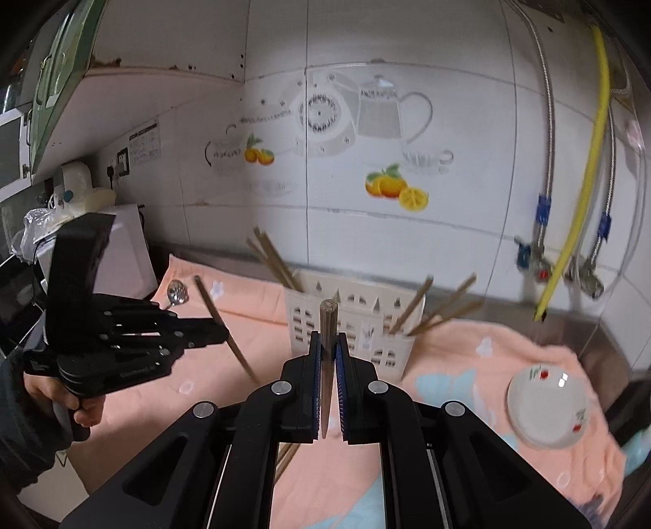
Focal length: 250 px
<question>The spot at pixel <126, 178> or the spot at pixel <444, 206>: which one is farther away from the camera?</question>
<answer>spot at pixel <126, 178></answer>
<question>The spot at pixel <416, 311> or the spot at pixel <177, 274>: which one is farther away from the camera?</question>
<answer>spot at pixel <177, 274></answer>
<question>The spot at pixel <178, 385> or the spot at pixel <530, 267>: which one is farther away from the camera?</question>
<answer>spot at pixel <178, 385></answer>
<question>how far is it the spot at pixel <530, 267> to the spot at pixel <444, 206>
Use millimetres. Digits only.</question>
<answer>167</answer>
<question>Between the spot at pixel <178, 385> and the spot at pixel <126, 178>, how far is it in millimetres? Digits only.</question>
<answer>660</answer>
<question>How much is the distance from the spot at pixel <416, 311> to the spot at pixel <357, 339> in millimetres? Digits only.</question>
<answer>88</answer>
<question>How far off is the spot at pixel <357, 339> from whoever took this picture in millimetres? Digits only.</question>
<answer>327</answer>
